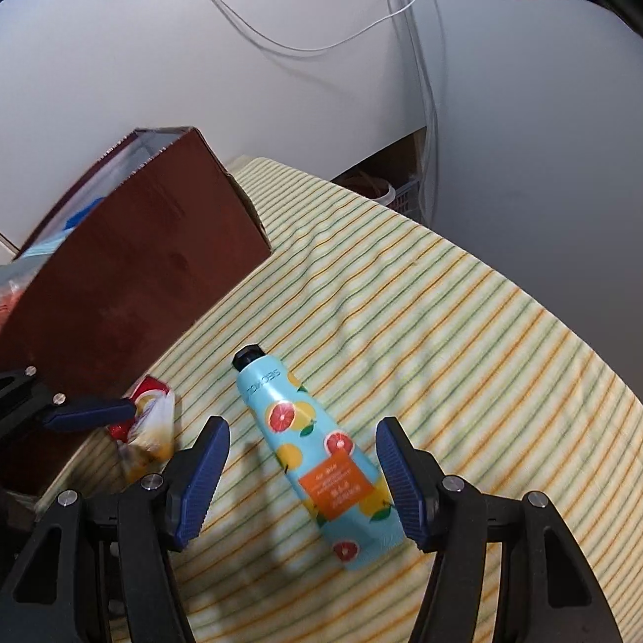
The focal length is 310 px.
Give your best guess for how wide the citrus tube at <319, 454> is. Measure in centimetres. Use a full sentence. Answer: The estimated width of the citrus tube at <319, 454> is 2.9 centimetres.
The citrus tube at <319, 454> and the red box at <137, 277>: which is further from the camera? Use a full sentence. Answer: Comparing the citrus tube at <319, 454> with the red box at <137, 277>, the object at greater depth is the red box.
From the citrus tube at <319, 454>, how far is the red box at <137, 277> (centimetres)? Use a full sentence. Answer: The citrus tube at <319, 454> and the red box at <137, 277> are 12.1 centimetres apart.
